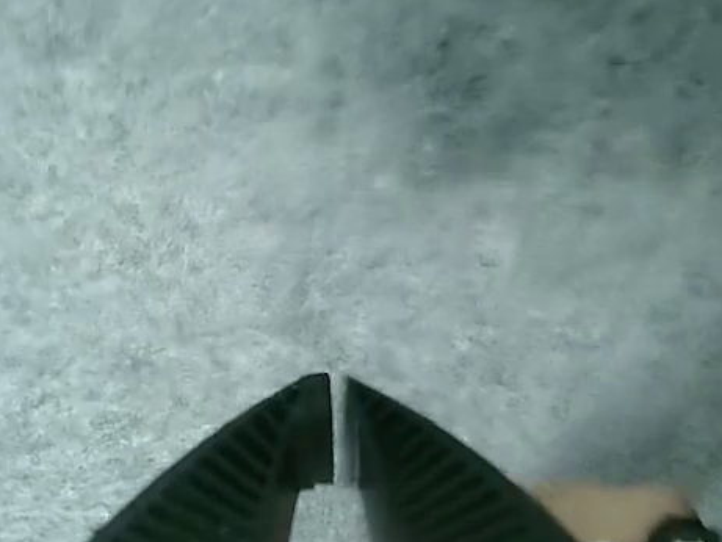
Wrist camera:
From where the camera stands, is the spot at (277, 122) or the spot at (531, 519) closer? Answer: The spot at (531, 519) is the nearer one.
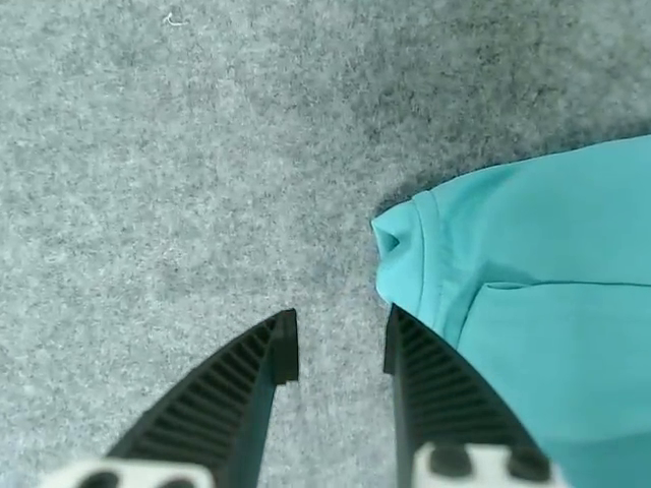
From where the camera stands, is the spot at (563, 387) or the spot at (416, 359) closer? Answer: The spot at (416, 359) is the nearer one.
